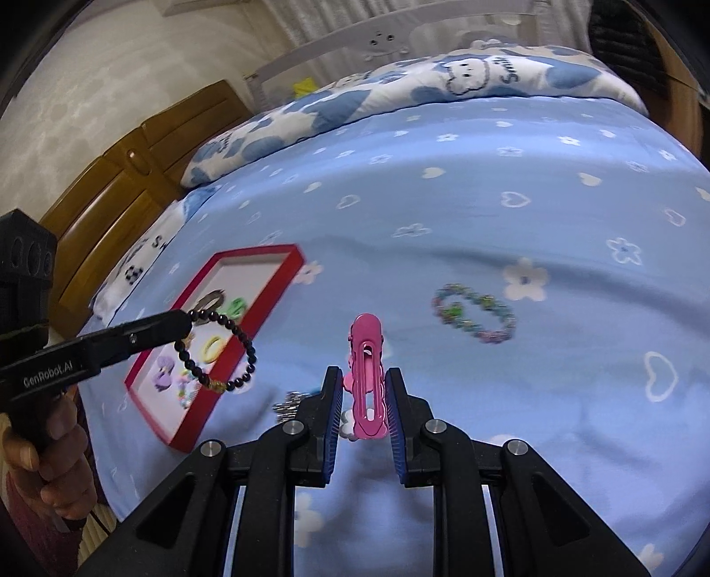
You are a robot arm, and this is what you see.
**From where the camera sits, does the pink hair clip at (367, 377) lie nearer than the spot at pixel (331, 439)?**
No

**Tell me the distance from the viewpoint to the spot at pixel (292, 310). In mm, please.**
304 mm from the camera.

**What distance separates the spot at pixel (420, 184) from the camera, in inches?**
About 14.7 in.

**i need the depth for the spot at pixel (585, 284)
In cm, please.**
About 17.8 cm.

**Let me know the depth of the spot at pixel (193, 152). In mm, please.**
Estimated at 1173 mm.

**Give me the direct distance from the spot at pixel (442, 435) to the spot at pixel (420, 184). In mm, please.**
Somewhere around 376 mm.

